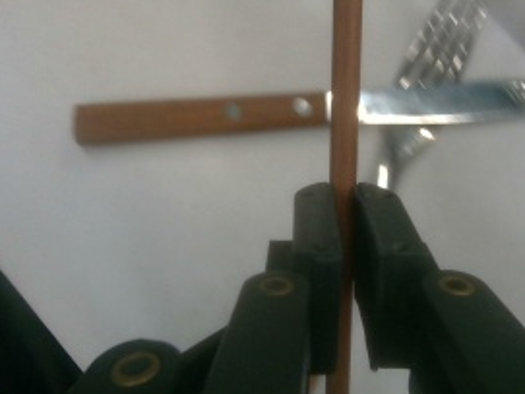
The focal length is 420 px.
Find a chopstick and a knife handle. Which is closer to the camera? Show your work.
Chopstick: at (347, 22), depth ≈ 8.4 cm
Knife handle: at (111, 123), depth ≈ 15.9 cm
Comparison: 8.4 < 15.9
Closer to the camera: chopstick
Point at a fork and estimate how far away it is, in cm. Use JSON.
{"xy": [432, 66], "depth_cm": 17.3}
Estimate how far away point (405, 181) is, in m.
0.17
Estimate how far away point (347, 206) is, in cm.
8.9
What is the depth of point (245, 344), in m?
0.06
